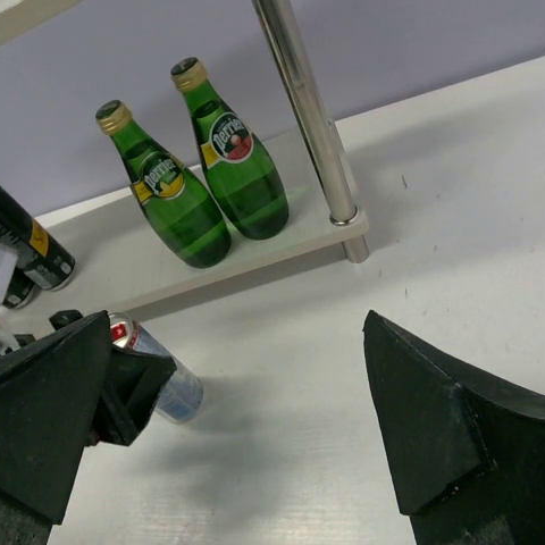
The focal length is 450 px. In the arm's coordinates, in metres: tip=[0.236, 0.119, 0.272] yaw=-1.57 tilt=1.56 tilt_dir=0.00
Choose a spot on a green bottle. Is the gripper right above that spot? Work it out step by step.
Green bottle: pixel (179, 209)
Spot straight below the gripper: (386, 499)
Gap right in the picture ≈ -0.123 m
Gap up in the picture ≈ 0.229 m
Picture right, in the arm's axes = (cos(yaw), sin(yaw)) = (cos(-1.57), sin(-1.57)) = (0.001, -1.000)
Picture up, in the arm's axes = (-sin(yaw), cos(yaw)) = (1.000, 0.001)
Move = gap right · picture right + gap up · picture up = -0.123 · (0.001, -1.000) + 0.229 · (1.000, 0.001) = (0.229, 0.123) m
New position = tip + move = (0.236, 0.119) + (0.229, 0.123) = (0.465, 0.242) m
Length of the move = √(0.229² + 0.123²) = 0.260 m
Lined up (within 0.02 m)? 0.260 ≥ 0.02, so no
